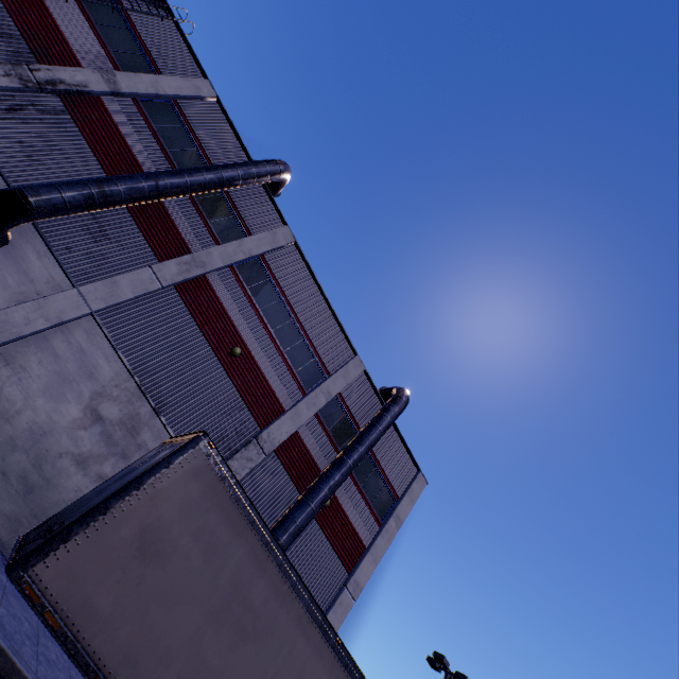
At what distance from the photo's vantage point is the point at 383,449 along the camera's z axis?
19.0 meters

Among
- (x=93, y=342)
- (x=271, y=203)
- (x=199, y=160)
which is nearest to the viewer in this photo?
(x=93, y=342)

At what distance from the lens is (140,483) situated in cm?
530

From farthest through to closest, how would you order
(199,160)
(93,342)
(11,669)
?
(199,160), (93,342), (11,669)

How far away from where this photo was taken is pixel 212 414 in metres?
13.5

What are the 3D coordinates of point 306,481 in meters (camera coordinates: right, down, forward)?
(-1.52, 6.45, 15.45)

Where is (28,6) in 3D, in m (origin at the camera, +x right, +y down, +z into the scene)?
(-11.67, -12.47, 12.73)

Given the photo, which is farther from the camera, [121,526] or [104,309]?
[104,309]

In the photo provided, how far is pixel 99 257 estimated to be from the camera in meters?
12.3

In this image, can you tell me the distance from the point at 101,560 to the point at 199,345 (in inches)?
386

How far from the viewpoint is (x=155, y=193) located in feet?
40.8

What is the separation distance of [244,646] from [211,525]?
1991 millimetres

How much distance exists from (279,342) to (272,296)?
7.61 feet

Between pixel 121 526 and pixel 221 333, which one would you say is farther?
pixel 221 333

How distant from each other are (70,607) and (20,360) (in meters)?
8.92

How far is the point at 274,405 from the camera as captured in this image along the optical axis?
15328 mm

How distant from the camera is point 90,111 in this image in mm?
13266

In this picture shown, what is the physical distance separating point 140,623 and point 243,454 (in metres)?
8.93

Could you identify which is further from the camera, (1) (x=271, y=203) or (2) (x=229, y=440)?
(1) (x=271, y=203)

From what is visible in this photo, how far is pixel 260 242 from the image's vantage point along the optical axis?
1672cm

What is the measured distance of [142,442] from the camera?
11.8 m

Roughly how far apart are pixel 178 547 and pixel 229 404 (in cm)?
891

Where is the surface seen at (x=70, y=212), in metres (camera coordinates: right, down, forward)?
(-8.52, -4.01, 10.75)
